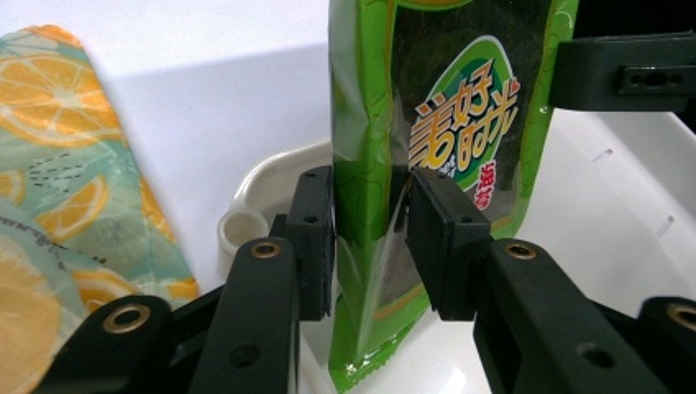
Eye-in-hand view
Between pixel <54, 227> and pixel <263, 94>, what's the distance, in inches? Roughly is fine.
~4 inches
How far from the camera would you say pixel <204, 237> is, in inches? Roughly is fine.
The camera is 6 inches from pixel <204, 237>.
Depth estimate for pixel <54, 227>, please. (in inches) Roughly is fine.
The depth is 5 inches.
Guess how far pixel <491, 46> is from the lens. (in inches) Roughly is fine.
4 inches, roughly.
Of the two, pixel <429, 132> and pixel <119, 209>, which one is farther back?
Pixel <119, 209> is the farther one.
